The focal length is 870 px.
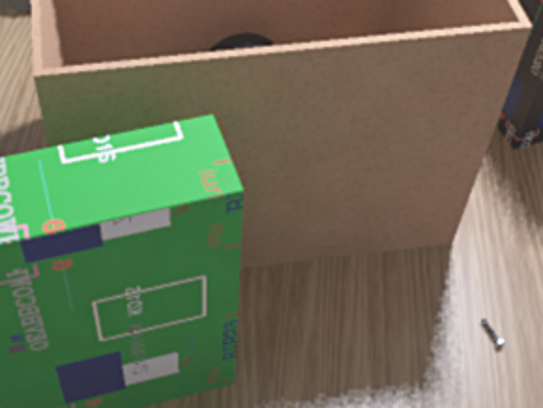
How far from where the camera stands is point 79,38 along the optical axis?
28.58 inches

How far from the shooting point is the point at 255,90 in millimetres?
541

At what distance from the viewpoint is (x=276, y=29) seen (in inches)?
29.97

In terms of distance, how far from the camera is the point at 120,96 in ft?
1.715

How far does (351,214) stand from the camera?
65.9 cm

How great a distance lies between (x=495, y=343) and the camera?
654 mm

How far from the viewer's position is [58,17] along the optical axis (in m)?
0.705

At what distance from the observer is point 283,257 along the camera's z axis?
2.254 ft
